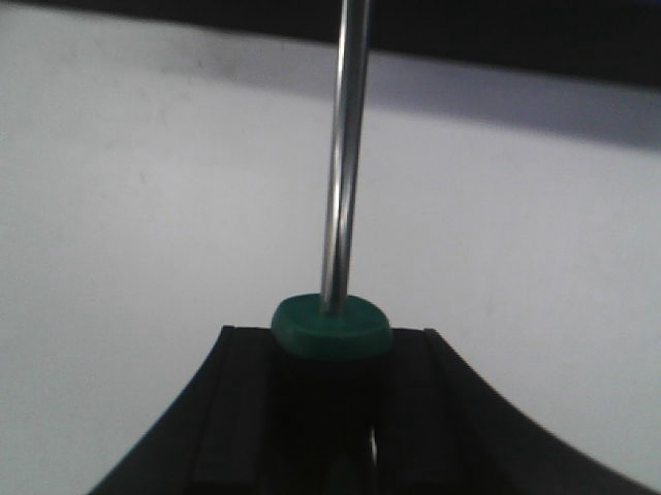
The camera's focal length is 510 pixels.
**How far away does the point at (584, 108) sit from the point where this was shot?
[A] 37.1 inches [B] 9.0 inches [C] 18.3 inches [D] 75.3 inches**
[C]

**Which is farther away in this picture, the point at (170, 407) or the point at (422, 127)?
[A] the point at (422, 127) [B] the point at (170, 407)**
[A]

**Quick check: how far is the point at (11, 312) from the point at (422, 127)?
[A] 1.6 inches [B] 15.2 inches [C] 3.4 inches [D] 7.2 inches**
[B]

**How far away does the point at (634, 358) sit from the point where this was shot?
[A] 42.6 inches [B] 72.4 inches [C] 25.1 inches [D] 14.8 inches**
[D]

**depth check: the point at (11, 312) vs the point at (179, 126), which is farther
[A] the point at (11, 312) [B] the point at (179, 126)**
[B]

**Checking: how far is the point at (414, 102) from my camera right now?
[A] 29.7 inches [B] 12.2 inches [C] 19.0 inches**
[C]

